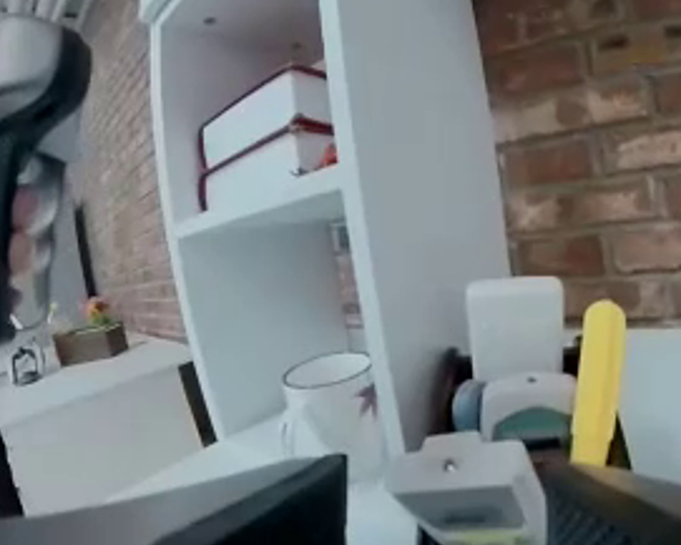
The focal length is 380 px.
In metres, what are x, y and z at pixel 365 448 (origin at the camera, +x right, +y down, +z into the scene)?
(0.016, 0.141, 0.290)

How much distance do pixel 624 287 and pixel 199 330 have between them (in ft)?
1.62

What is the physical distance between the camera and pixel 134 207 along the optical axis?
4.757ft

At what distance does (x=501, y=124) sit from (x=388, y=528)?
18.23 inches

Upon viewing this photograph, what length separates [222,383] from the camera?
44.0 centimetres

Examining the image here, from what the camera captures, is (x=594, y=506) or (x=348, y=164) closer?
(x=594, y=506)

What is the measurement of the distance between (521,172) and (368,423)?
35.3 centimetres

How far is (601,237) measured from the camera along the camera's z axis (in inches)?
14.74

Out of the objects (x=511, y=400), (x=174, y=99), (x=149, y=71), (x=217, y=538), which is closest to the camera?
(x=217, y=538)

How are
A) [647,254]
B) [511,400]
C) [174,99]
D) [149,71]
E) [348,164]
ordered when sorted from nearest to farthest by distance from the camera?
[511,400]
[348,164]
[647,254]
[174,99]
[149,71]

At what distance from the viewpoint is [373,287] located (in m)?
0.23

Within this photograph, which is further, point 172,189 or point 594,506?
point 172,189

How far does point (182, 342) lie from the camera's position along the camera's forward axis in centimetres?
133.6

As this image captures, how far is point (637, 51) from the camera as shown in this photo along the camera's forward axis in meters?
0.30

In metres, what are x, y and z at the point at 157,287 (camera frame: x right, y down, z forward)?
(-0.680, 0.052, 1.408)

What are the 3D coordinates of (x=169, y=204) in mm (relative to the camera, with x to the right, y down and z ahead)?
(-188, -73, 417)

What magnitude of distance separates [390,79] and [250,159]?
0.17 m

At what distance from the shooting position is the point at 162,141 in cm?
41.0

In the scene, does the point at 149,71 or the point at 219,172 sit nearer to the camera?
the point at 219,172

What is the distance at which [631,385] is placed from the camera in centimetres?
29.8

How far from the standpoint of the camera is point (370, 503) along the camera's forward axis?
0.28m

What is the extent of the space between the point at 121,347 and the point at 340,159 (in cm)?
133.5

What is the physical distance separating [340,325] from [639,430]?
1.340 feet
